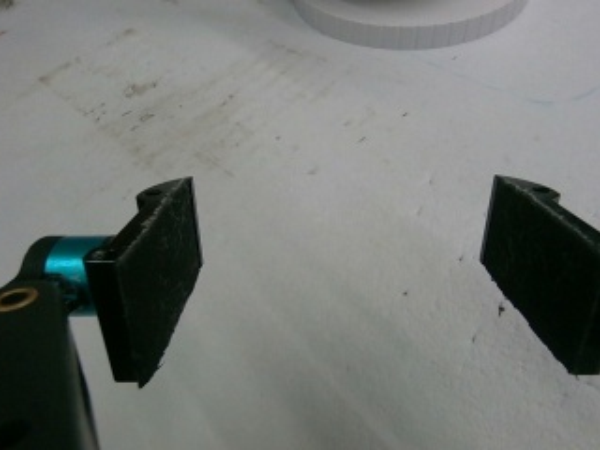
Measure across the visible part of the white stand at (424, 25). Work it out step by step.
Real size ≈ 12.5 cm
Edges: (310, 25), (505, 25)
Apparent size = 505 - 310 = 195 px
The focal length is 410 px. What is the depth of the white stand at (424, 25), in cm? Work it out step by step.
Distance = focal length × real size / apparent size = 410 × 12.5 / 195 = 26.3 cm
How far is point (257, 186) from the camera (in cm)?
19.8
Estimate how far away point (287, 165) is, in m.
0.204
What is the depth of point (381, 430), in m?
0.132
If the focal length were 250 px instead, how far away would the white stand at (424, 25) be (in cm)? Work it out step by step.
Distance = focal length × real size / apparent size = 250 × 12.5 / 195 = 16.0 cm
